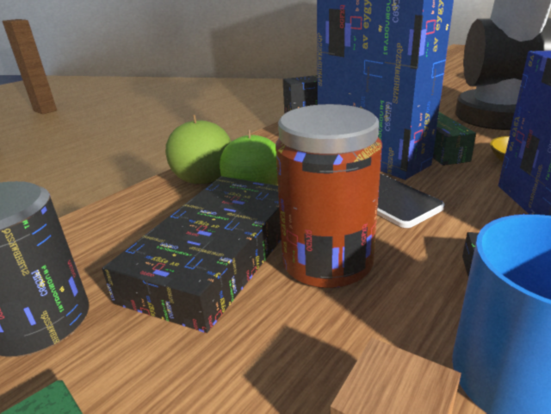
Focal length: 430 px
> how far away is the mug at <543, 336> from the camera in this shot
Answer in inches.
8.2 inches
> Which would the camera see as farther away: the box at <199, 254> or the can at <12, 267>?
The box
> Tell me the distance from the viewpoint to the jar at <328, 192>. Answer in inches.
12.3 inches
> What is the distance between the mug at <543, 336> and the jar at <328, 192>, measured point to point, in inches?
6.4 inches
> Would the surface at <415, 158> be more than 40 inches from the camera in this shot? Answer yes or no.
No
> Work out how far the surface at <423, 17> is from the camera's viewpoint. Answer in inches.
17.3 inches
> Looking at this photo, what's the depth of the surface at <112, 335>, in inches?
13.3 inches
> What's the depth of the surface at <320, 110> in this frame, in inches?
13.6 inches
